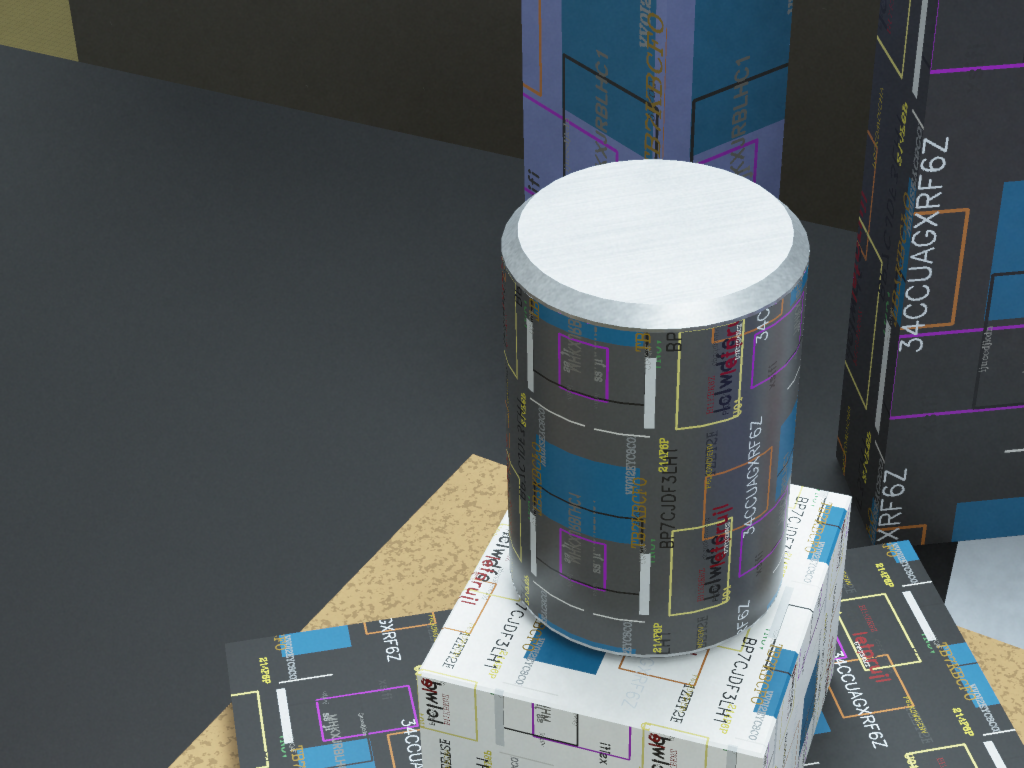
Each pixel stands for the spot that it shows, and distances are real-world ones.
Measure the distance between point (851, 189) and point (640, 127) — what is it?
0.47 metres

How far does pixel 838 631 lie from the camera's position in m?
0.62

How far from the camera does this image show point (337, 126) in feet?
3.44

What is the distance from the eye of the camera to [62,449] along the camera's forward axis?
2.718 feet

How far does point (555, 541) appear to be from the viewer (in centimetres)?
49.7

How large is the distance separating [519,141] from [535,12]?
19.60 inches

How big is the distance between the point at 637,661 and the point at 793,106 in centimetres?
77.6

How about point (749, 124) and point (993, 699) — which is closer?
point (993, 699)

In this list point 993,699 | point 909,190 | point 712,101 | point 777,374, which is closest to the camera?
point 777,374

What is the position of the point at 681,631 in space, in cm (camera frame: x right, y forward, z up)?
(4.3, 50.3, -6.3)

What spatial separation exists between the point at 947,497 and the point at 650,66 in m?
0.21

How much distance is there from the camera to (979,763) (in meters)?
0.58

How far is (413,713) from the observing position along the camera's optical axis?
59.7 cm

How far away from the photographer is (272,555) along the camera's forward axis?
771 mm

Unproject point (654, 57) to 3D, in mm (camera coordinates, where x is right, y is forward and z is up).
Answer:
(57, 787, 130)

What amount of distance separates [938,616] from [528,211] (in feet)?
0.74

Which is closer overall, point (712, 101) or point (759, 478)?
point (759, 478)

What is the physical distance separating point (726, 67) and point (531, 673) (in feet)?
1.21

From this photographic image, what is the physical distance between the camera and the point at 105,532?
0.78 meters

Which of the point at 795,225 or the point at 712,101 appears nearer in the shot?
the point at 795,225

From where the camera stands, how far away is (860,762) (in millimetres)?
578

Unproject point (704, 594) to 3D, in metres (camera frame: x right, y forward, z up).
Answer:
(0.048, 0.497, -0.053)

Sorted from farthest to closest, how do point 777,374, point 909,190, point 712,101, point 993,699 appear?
point 712,101, point 909,190, point 993,699, point 777,374
